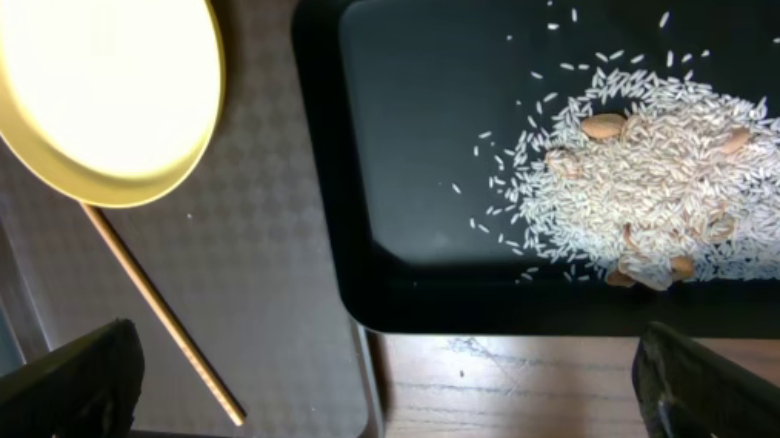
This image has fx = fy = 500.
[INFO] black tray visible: Yes
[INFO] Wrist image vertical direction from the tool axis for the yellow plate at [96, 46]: Up
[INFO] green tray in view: No
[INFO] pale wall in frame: No
